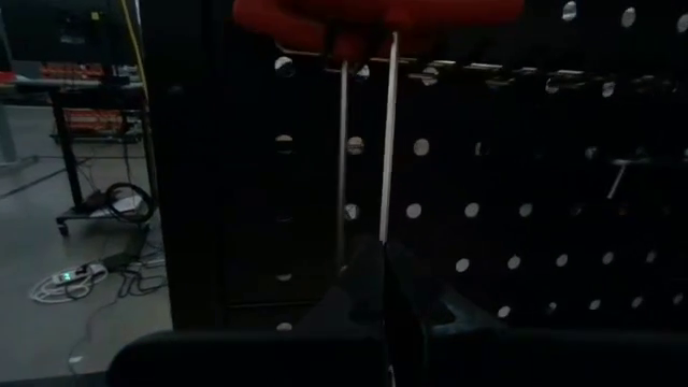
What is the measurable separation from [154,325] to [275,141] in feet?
5.646

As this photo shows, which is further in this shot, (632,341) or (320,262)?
(320,262)

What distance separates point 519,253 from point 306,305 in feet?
0.397

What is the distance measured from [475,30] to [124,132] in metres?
3.253

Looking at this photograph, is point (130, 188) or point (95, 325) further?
point (130, 188)

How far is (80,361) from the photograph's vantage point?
1.345 m

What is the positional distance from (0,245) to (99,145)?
3.309ft

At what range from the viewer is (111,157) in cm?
270.8

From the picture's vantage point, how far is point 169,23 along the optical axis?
0.423 feet

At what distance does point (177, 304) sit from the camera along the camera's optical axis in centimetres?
16.3

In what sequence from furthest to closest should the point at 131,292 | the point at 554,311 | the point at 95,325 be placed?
1. the point at 131,292
2. the point at 95,325
3. the point at 554,311

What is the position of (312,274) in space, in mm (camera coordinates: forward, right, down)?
(173, -17, 39)

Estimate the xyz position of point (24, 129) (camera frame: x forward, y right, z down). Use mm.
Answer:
(3174, -2972, -620)

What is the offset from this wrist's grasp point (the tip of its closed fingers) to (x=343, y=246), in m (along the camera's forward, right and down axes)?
(0.060, -0.012, 0.005)

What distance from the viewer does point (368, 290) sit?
0.235ft

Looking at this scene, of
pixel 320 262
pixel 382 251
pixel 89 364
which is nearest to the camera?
pixel 382 251

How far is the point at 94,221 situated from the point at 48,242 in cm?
28.4

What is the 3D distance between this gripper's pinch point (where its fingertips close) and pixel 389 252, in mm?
16

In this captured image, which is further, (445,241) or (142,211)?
(142,211)

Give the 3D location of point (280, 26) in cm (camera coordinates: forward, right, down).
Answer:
(12.3, -2.4, -6.0)

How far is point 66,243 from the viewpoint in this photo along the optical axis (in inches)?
83.06

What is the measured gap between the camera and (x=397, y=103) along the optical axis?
0.155m

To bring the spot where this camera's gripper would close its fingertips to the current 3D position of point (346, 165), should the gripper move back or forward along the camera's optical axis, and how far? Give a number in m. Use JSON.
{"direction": "forward", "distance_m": 0.048}

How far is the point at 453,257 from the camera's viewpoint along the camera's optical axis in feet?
0.612

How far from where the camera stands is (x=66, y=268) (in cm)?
188.7

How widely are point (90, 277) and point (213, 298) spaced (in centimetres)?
211.5

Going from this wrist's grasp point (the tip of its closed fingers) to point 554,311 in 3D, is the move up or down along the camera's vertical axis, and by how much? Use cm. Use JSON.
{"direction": "down", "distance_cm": 5.2}
